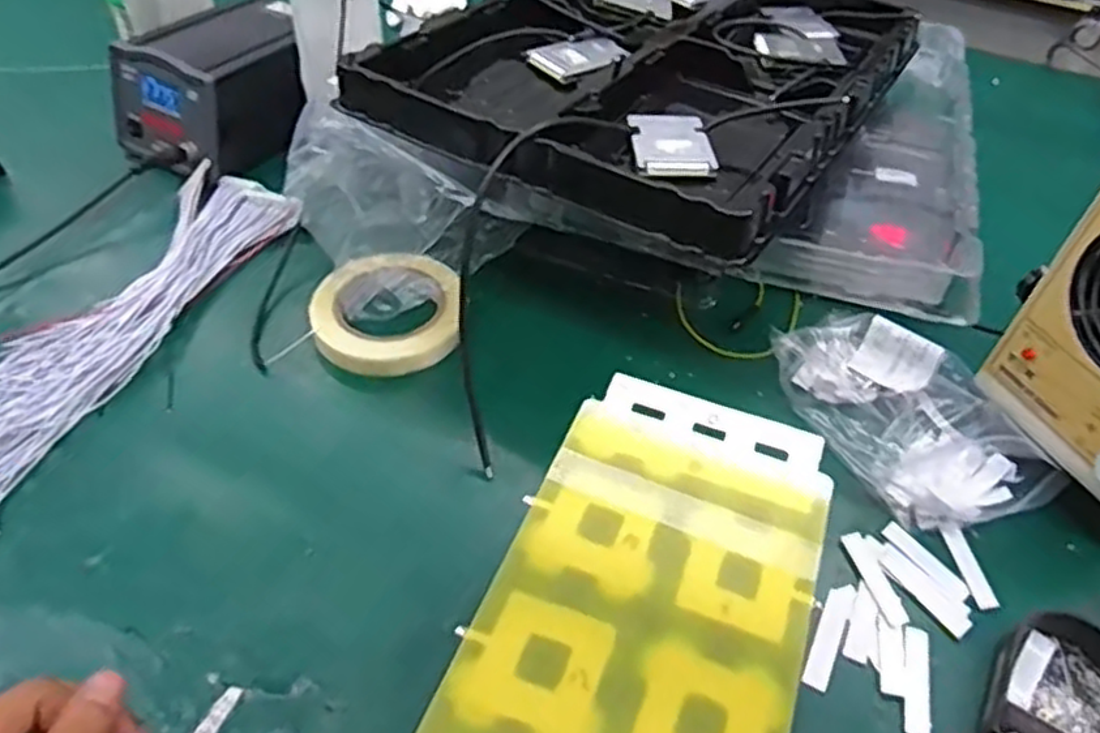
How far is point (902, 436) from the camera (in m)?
0.605
